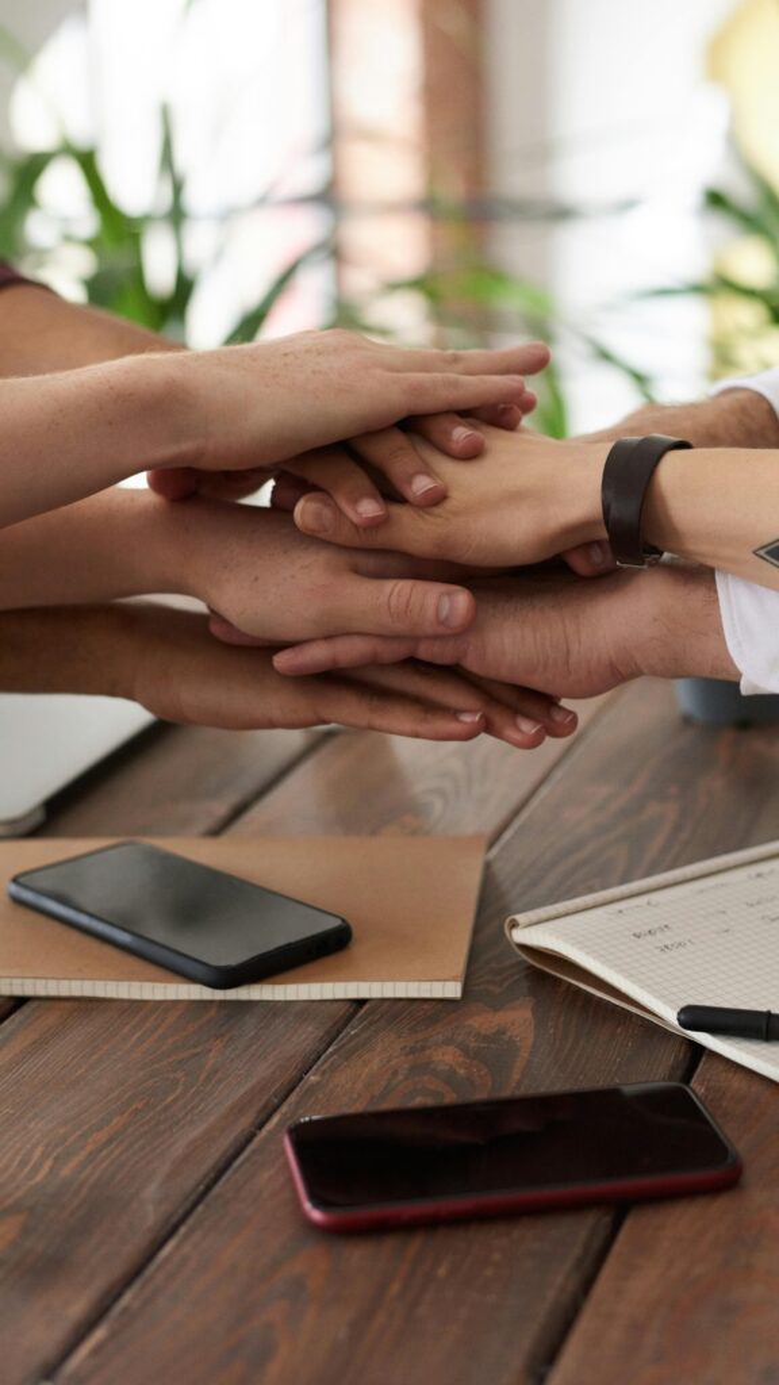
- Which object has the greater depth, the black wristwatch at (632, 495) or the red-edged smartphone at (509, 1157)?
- The black wristwatch, it's more distant.
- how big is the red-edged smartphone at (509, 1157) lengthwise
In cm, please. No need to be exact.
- Somewhere around 14 centimeters.
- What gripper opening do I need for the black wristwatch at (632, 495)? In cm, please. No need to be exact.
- Around 2 centimeters, I'd say.
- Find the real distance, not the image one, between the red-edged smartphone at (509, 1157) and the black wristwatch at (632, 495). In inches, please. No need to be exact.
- I get 12 inches.
